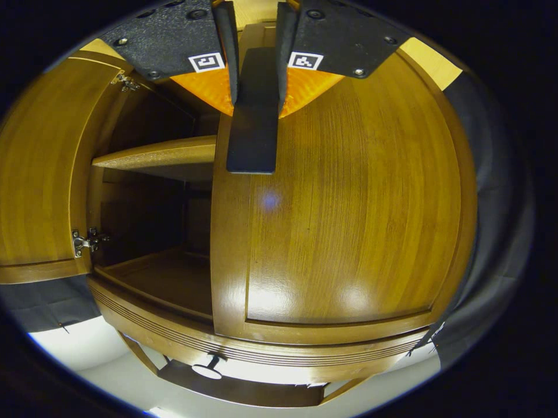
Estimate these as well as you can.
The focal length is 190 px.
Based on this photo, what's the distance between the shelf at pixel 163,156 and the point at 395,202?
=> 0.263 metres.
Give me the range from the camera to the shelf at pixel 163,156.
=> 0.196 metres.
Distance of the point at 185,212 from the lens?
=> 0.518 metres.
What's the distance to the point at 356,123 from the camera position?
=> 0.139 metres.
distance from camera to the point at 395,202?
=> 0.138 metres.
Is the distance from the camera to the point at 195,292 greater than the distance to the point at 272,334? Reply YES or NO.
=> YES.
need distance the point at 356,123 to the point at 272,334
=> 0.238 metres.
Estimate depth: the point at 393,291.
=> 0.136 metres.
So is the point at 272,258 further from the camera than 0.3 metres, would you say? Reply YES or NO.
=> NO.
